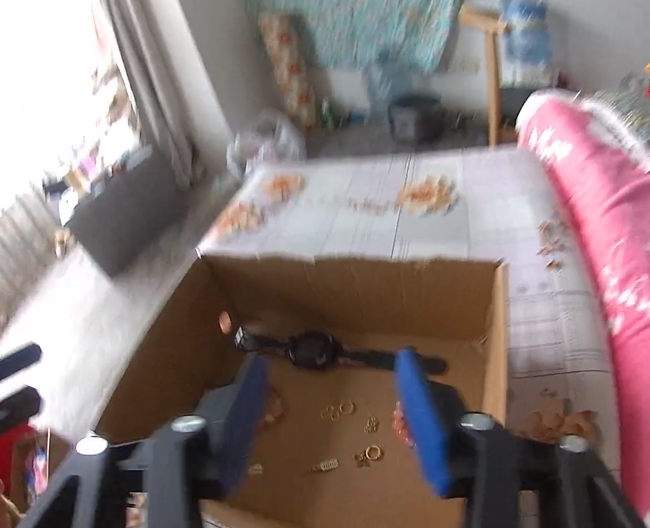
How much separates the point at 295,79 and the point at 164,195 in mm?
977

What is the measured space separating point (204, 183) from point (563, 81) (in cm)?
216.4

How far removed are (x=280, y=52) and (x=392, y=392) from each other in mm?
1896

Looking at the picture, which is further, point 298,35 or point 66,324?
point 298,35

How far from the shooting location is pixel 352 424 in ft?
0.946

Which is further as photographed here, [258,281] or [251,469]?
[258,281]

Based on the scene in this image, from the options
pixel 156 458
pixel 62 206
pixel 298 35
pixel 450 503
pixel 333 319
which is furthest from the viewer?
pixel 298 35

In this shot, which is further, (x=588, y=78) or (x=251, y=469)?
(x=588, y=78)

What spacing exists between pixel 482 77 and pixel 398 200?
163.3 centimetres

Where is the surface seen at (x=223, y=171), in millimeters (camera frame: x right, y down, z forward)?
(-602, -553, 1905)

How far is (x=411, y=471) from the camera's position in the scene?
9.53 inches

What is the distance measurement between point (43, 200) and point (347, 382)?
258.6 centimetres

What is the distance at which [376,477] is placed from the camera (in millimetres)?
246

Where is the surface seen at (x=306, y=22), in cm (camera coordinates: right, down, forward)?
(-11.1, -141.7, 162.5)

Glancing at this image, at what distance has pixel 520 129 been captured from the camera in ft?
2.173

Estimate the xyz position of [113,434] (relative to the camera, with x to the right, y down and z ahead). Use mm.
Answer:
(-189, 149, 231)

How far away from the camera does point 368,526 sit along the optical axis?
21.6 cm

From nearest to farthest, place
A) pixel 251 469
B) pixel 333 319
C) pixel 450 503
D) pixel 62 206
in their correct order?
1. pixel 450 503
2. pixel 251 469
3. pixel 333 319
4. pixel 62 206

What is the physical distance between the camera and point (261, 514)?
0.241m

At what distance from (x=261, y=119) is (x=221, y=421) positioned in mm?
1899

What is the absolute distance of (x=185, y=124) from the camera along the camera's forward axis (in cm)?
170.4

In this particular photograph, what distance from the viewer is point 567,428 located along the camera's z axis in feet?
0.689

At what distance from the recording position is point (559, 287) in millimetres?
310
